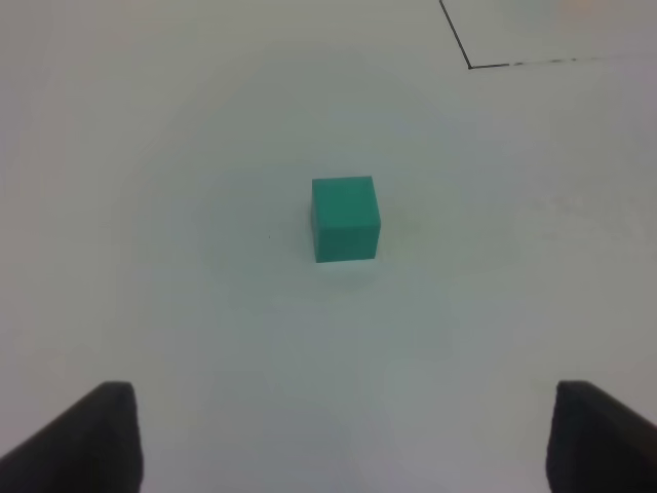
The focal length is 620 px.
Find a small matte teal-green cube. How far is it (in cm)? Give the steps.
Pixel: (345, 210)
Opposite edges: (343, 178), (348, 260)
Size in pixels = sqrt((348 - 343)^2 + (260 - 178)^2) = 82 px
Actual size ≈ 5.5 cm
Depth = focal length * actual size / size in pixels = 620 * 5.5 / 82 = 41.6 cm
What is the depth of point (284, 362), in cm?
37.8
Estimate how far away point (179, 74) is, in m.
0.523
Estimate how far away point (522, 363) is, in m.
0.381
